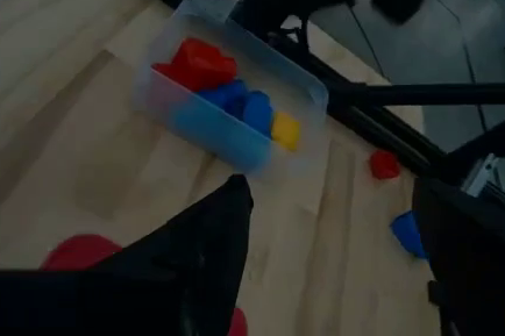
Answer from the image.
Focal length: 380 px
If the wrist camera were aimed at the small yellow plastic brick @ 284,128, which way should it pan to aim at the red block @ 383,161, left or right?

right

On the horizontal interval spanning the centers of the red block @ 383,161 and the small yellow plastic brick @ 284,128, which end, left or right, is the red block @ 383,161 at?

right

